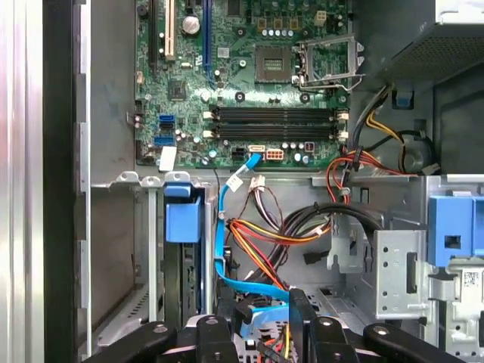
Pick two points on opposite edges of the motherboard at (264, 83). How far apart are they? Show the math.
Physical size ≈ 24.1 cm
Edge pixels: (136, 82), (349, 85)
Size in the image = √((349 − 136)² + (85 − 82)²) = 213 px
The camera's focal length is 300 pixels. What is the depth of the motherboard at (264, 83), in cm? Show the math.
Depth = focal length × physical size ÷ size in the image = 300 × 24.1 ÷ 213 = 33.9 cm
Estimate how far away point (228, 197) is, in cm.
35.4
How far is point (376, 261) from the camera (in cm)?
20.1
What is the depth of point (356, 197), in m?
0.315
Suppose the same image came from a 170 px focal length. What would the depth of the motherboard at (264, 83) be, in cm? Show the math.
Depth = focal length × physical size ÷ size in the image = 170 × 24.1 ÷ 213 = 19.2 cm
